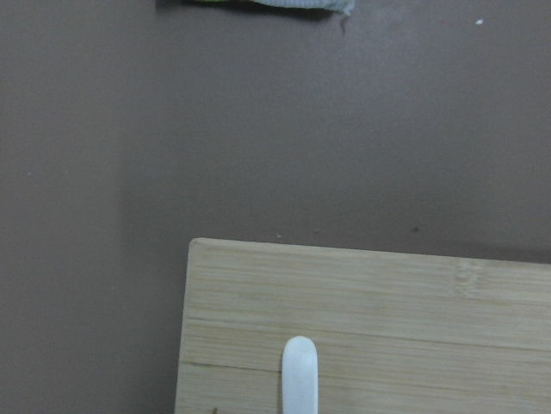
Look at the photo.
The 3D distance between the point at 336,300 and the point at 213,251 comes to 6.9 cm.
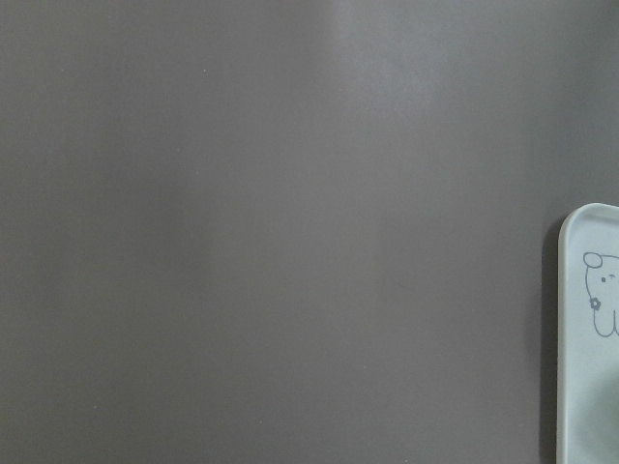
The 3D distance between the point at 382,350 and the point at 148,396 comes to 14.4 cm.
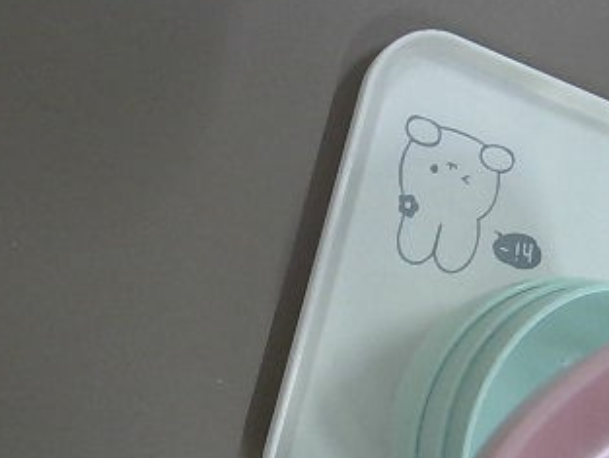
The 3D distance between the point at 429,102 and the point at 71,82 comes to 15.3 cm.
